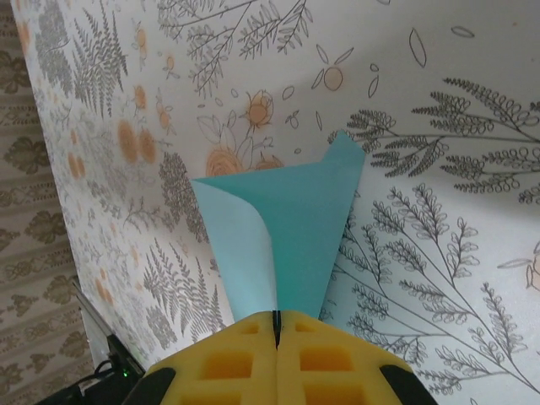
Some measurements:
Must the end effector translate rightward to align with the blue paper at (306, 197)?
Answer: Yes
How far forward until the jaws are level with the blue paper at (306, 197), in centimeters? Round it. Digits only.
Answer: 4
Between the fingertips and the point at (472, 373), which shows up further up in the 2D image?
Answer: The fingertips
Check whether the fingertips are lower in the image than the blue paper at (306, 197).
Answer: Yes
